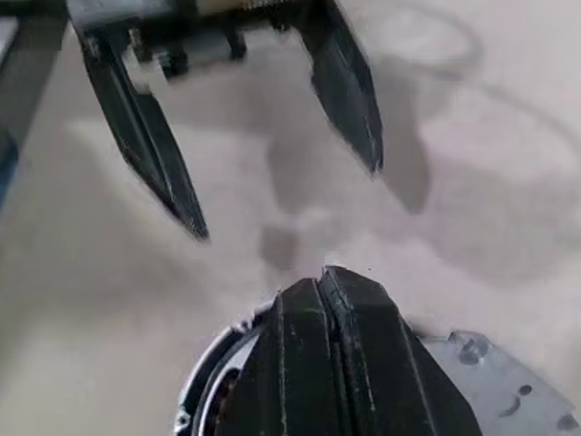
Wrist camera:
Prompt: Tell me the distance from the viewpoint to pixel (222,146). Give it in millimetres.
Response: 273 mm

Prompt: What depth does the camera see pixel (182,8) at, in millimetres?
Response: 182 mm

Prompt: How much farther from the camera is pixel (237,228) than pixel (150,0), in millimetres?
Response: 62 mm

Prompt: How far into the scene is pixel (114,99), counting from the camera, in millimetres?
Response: 168 mm

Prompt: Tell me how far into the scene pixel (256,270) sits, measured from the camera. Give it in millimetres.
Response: 229 mm

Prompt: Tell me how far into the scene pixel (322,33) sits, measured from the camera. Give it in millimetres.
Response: 209 mm

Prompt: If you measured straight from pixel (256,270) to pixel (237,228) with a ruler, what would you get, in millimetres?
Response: 25 mm

